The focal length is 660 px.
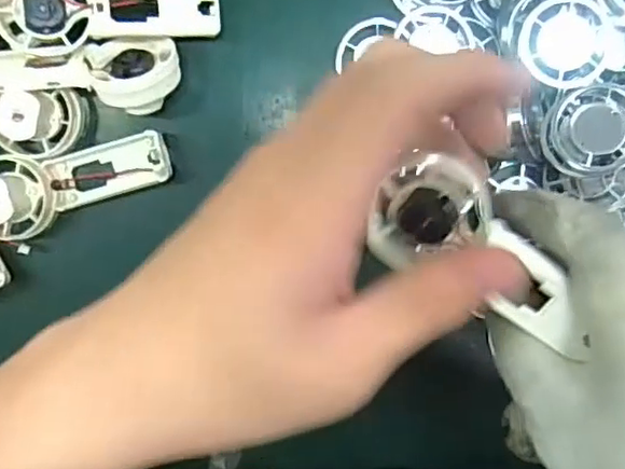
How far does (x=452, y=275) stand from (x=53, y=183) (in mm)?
214

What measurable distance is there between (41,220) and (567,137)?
9.50 inches

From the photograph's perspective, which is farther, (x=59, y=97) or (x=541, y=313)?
(x=59, y=97)

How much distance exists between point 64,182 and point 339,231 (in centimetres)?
19.7

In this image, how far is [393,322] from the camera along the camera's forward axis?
0.180 m

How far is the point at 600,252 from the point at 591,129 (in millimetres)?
105

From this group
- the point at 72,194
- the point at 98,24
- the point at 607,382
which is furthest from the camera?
the point at 72,194

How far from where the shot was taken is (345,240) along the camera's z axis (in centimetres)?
17.4

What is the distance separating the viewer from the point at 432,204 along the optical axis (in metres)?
0.205

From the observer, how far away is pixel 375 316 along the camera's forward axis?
7.06 inches

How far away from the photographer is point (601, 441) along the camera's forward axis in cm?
19.7

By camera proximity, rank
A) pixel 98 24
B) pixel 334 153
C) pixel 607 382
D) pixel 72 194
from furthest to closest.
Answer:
pixel 72 194
pixel 98 24
pixel 607 382
pixel 334 153

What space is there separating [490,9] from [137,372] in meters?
0.223

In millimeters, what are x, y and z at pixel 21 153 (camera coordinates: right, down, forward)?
(-133, -37, 313)

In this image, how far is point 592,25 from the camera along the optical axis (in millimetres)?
275

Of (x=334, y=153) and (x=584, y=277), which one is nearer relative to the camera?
(x=334, y=153)

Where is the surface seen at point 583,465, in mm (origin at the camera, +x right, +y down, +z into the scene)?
(84, 71, 205)

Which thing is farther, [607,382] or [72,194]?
[72,194]

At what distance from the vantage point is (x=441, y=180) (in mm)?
207

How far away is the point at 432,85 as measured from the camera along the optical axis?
16.7 centimetres

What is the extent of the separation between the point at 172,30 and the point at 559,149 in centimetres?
18.1

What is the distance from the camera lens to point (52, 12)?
11.16 inches

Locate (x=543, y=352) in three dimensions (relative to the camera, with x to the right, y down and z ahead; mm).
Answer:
(75, 38, 213)
